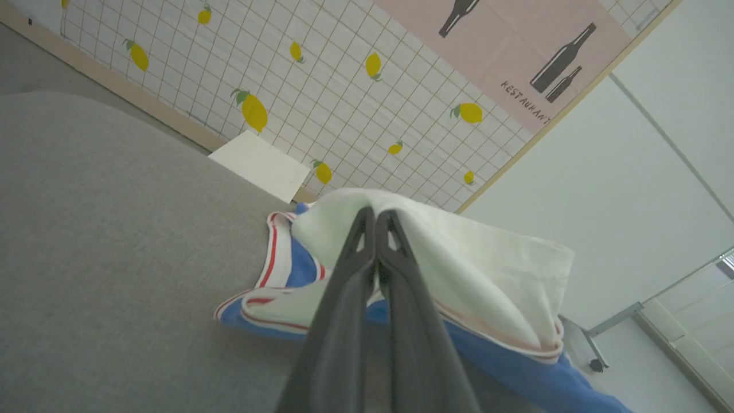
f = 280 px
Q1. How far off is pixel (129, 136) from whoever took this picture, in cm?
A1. Its depth is about 31.5 centimetres.

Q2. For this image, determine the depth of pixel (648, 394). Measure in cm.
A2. Looks like 148.4 centimetres.

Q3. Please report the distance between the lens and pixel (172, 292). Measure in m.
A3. Around 0.213 metres.

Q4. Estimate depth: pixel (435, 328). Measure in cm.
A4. 6.0 centimetres, roughly.

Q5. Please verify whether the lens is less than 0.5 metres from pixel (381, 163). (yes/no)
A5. No

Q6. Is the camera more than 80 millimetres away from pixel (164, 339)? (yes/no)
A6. Yes

